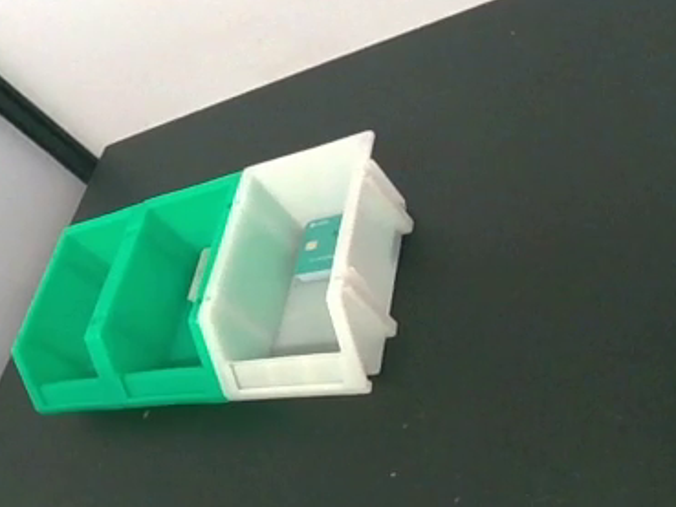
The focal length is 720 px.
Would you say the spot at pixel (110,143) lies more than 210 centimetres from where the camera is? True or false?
false
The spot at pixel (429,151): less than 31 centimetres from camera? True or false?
false
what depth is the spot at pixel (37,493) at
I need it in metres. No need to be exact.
0.62
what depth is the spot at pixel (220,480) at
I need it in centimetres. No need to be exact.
51
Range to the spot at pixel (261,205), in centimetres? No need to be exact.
57
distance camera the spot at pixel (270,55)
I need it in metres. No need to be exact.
0.78
